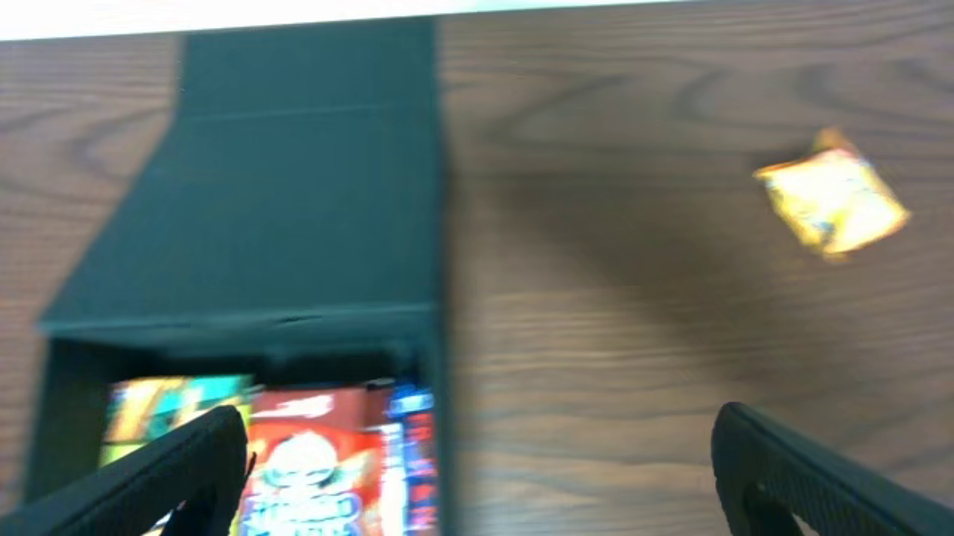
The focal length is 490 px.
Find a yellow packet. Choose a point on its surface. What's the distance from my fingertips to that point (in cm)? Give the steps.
Where the fingertips would meet: pixel (471, 443), depth ≈ 9.5 cm
Yellow packet: pixel (836, 203), depth ≈ 30.0 cm
Ahead = object depth − fingertip depth = 30.0 − 9.5 = 20.5 cm
Right of the fingertips ≈ 22.8 cm
Down from the fingertips ≈ -7.4 cm
Total distance = √(ahead² + right² + down²) = √(20.5² + 22.8² + (-7.4)²) = 31.5 cm
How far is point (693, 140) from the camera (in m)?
0.341
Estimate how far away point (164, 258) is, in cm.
26.3
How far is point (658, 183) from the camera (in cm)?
33.3
